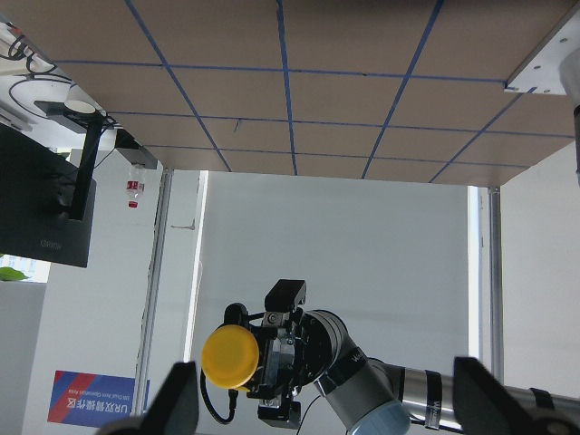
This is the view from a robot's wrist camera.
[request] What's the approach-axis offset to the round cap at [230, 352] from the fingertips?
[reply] approximately 9.5 in
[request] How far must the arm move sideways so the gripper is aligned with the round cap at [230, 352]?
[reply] left: 2.9 in
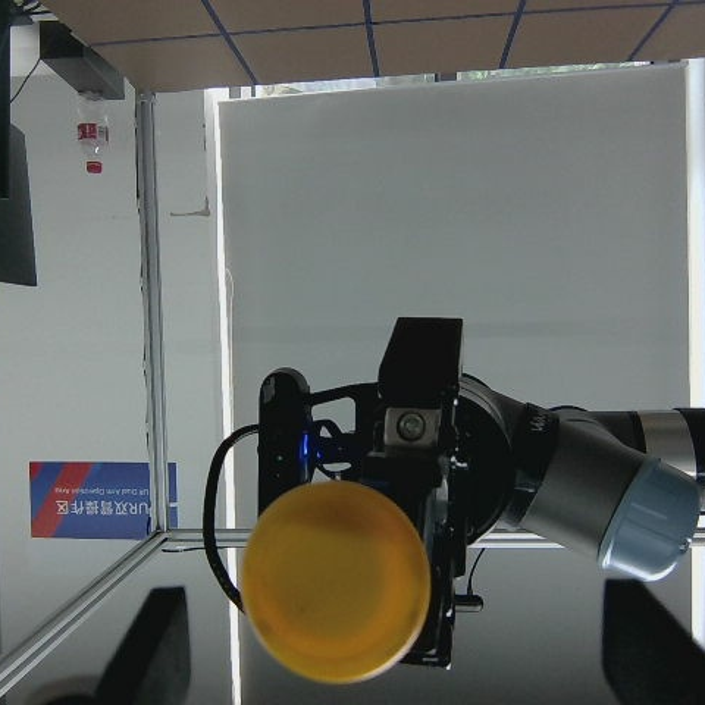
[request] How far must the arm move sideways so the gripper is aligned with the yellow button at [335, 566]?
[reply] left: 0.5 in
